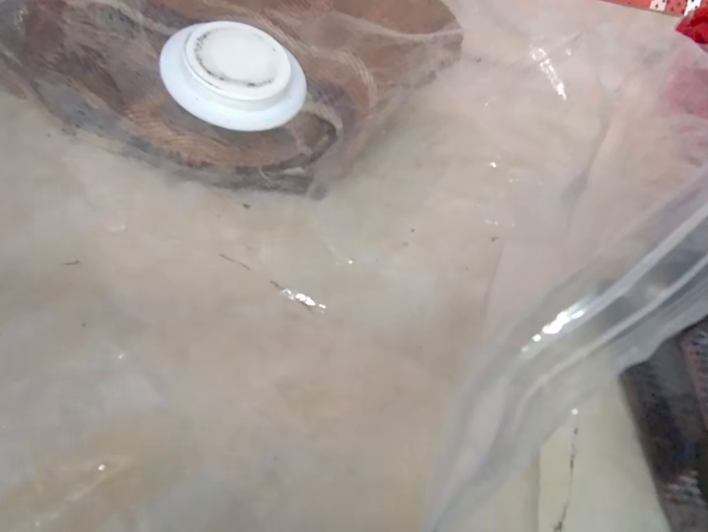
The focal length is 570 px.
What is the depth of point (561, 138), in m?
0.317
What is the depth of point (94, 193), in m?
0.229
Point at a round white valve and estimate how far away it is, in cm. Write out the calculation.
Location: (231, 74)
Edges: (161, 76), (304, 76)
Size in the image = 304 - 161 = 143 px
True size ≈ 6.1 cm
Distance from the camera = focal length * true size / size in the image = 570 * 6.1 / 143 = 24.3 cm
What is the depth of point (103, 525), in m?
0.153
